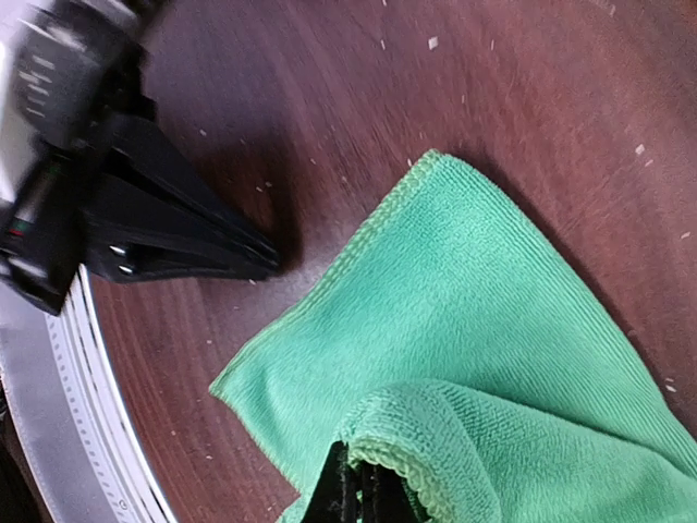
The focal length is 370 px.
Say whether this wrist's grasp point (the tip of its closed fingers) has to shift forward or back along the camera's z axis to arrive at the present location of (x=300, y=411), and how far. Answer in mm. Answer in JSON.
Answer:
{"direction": "forward", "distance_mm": 55}

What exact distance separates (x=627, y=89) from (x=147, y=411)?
316 mm

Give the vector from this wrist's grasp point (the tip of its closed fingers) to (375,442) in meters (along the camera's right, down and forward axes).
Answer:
(0.003, -0.015, -0.019)

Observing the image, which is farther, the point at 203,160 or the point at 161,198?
the point at 203,160

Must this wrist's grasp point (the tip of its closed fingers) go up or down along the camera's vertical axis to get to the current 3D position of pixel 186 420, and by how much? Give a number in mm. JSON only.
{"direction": "down", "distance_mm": 43}

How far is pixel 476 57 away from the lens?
122 mm

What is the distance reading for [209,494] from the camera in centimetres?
19.1

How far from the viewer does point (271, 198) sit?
162 millimetres

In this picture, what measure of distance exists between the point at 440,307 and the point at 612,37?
126mm

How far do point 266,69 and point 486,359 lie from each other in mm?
163

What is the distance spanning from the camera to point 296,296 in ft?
0.515

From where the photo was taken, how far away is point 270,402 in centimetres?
15.4

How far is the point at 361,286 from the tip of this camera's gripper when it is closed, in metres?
0.066

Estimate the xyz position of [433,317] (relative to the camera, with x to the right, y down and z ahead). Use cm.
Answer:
(2.9, 2.1, 13.1)

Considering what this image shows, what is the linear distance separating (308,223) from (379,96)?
0.060 meters

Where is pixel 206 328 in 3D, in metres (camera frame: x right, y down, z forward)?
(-0.078, 0.036, 0.182)

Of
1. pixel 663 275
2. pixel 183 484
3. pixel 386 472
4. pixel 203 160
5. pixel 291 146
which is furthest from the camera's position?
pixel 183 484

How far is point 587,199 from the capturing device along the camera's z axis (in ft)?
0.355

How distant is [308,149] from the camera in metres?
0.153

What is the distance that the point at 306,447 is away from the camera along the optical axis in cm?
14.5

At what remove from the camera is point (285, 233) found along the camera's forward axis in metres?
0.159

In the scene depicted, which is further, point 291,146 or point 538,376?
point 291,146

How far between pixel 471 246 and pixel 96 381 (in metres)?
0.304

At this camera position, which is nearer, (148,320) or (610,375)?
(610,375)

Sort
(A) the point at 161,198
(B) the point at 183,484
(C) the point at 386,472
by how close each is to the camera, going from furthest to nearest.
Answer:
1. (B) the point at 183,484
2. (A) the point at 161,198
3. (C) the point at 386,472

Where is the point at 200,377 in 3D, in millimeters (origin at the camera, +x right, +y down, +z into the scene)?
(-85, 66, 186)

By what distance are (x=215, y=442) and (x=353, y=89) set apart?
198 mm
